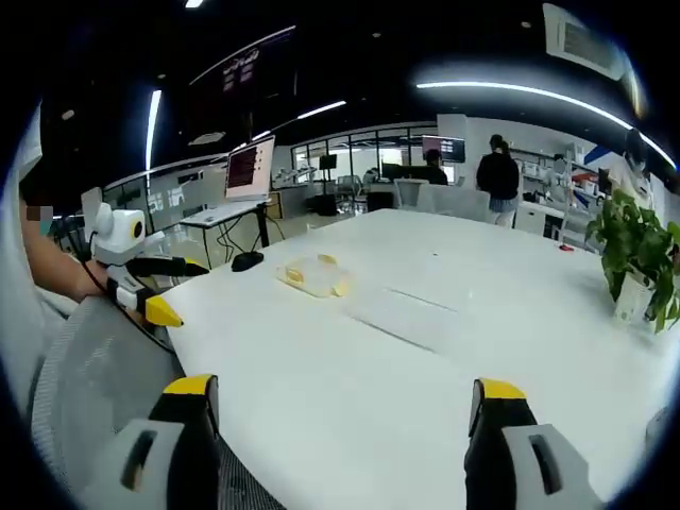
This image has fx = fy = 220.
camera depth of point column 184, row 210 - 4488mm
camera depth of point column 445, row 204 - 1163mm
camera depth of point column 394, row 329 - 314mm
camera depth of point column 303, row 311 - 375mm
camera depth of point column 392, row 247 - 634mm
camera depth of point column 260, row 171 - 713mm
